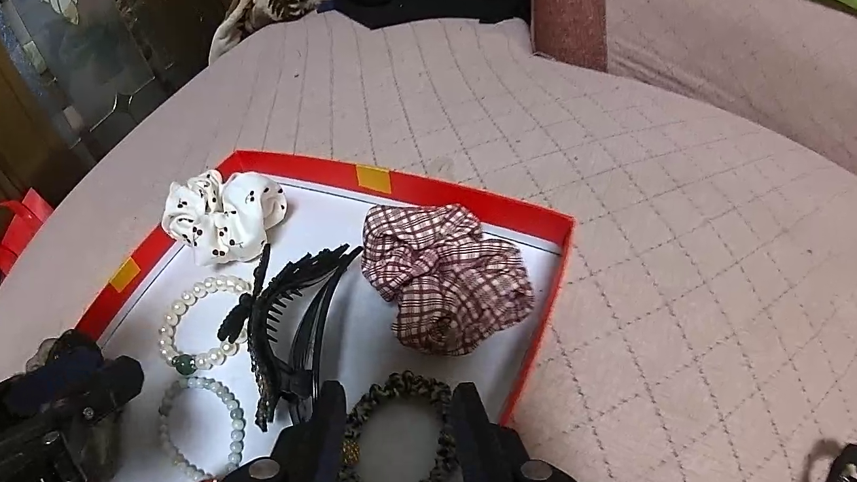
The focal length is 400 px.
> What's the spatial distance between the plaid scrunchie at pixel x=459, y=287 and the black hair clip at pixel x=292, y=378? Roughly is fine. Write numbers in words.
Eight centimetres.
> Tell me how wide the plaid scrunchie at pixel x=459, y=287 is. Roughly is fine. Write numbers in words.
Six centimetres.
